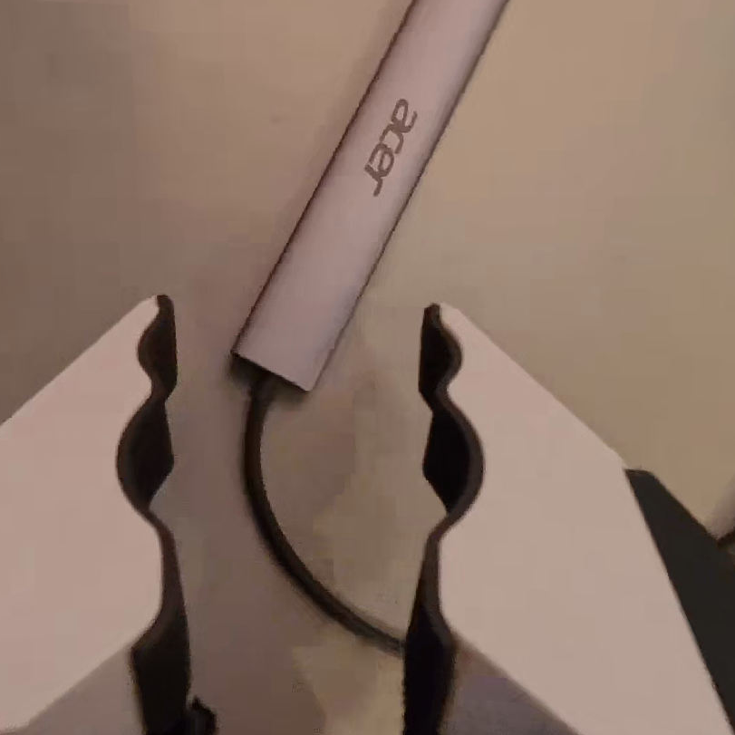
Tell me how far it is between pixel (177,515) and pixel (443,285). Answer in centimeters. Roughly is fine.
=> 8 centimeters
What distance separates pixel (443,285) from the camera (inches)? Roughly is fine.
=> 7 inches
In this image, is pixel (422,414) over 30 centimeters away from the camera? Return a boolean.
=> false
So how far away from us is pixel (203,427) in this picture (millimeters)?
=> 169 millimeters
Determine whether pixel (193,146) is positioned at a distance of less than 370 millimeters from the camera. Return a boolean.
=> true
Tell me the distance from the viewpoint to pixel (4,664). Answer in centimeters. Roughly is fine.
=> 6 centimeters
